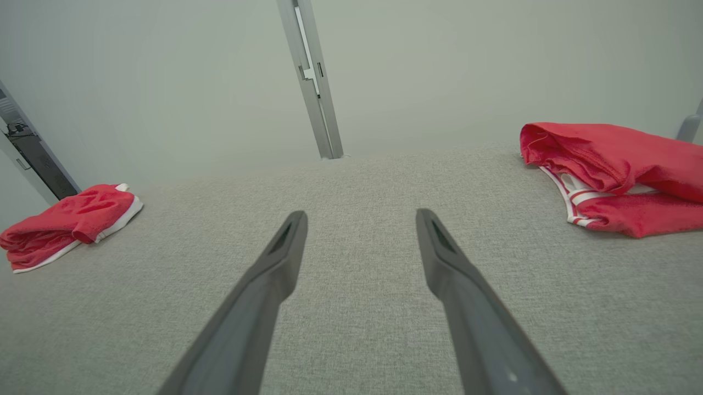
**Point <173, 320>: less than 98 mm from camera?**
No

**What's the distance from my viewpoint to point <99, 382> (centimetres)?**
20.9

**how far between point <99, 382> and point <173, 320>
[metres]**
0.069

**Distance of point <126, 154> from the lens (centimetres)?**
91.8

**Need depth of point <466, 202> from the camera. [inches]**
11.8

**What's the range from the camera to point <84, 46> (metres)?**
0.738

